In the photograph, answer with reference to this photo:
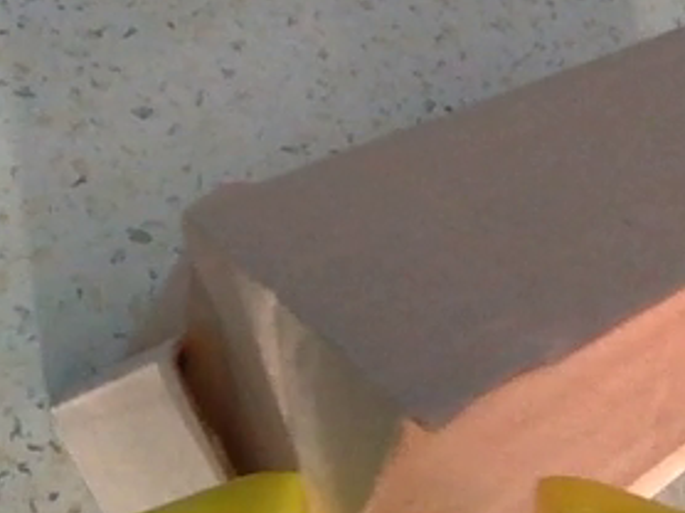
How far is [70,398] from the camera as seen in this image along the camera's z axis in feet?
0.559

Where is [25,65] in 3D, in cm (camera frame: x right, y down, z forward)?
(-6.4, -3.9, 19.5)

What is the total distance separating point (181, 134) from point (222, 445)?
4.15 inches

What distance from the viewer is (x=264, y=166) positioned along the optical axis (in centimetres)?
21.2

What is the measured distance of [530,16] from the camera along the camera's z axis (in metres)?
0.249

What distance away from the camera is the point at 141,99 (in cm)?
20.3

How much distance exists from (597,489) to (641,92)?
61 mm

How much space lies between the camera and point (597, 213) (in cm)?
10.8

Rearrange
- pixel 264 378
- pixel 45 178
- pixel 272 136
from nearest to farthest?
1. pixel 264 378
2. pixel 45 178
3. pixel 272 136

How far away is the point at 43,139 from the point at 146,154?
0.021 meters

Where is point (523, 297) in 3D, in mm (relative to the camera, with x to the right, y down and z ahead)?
(19, 4, 99)

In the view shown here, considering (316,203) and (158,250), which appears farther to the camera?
(158,250)

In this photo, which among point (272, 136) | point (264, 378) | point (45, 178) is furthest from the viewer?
point (272, 136)

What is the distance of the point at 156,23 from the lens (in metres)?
0.208

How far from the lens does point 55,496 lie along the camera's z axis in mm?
184

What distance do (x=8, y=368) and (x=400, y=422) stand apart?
117 mm

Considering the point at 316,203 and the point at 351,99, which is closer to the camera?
the point at 316,203

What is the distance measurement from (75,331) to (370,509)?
0.110 metres

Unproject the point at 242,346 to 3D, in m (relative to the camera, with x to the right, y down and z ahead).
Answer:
(-0.010, 0.009, 0.102)

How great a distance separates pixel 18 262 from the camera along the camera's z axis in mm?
189

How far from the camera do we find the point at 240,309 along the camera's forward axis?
101 millimetres
